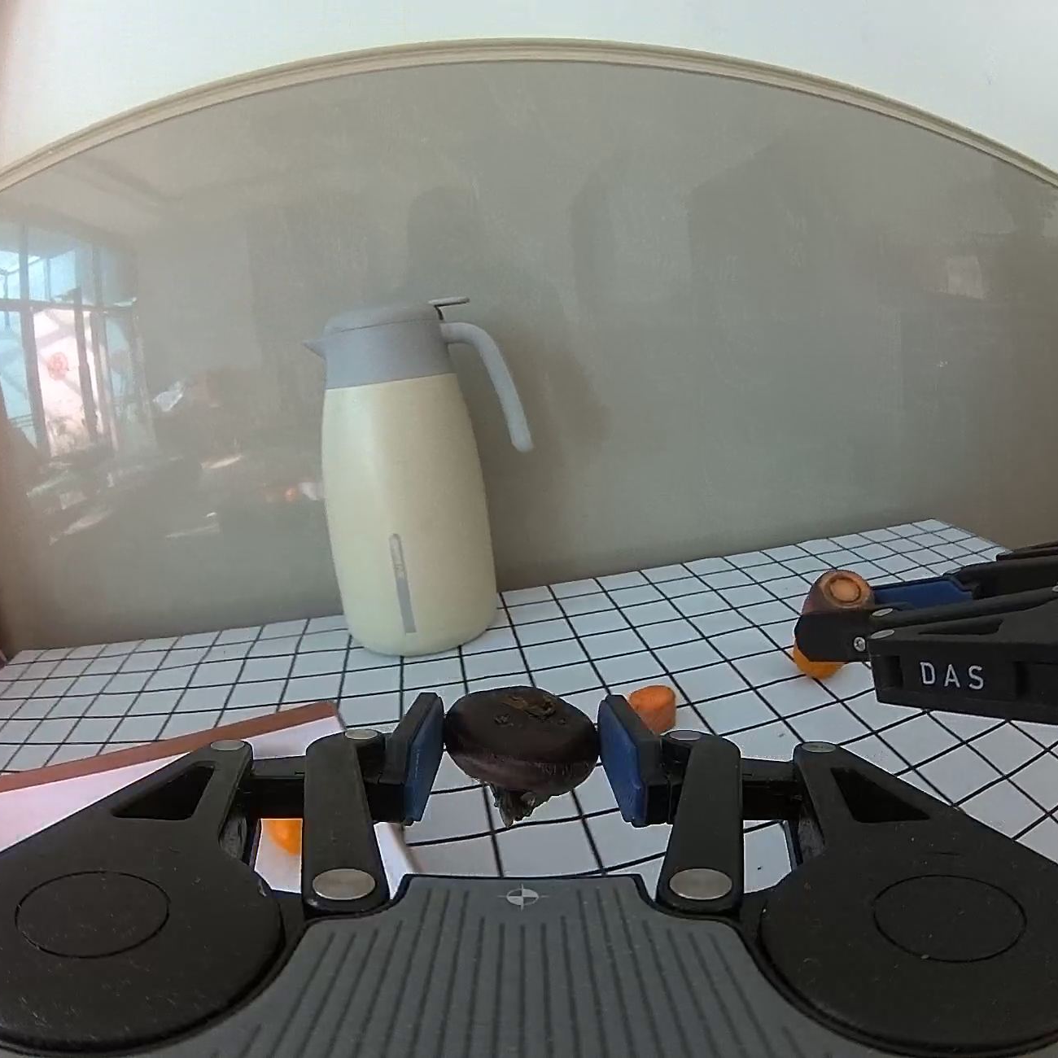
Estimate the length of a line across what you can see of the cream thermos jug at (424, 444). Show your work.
True size ≈ 26.4 cm
Edge pixels: (412, 306), (444, 649)
Size in pixels = √((444 - 412)² + (649 - 306)²) = 344 px
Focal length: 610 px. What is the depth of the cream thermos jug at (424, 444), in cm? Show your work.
Depth = focal length · true size / size in pixels = 610 · 26.4 / 344 = 46.8 cm
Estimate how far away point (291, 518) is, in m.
0.57
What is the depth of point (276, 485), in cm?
55.5
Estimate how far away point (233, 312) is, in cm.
49.9
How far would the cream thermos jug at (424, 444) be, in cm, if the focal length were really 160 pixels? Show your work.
Depth = focal length · true size / size in pixels = 160 · 26.4 / 344 = 12.3 cm
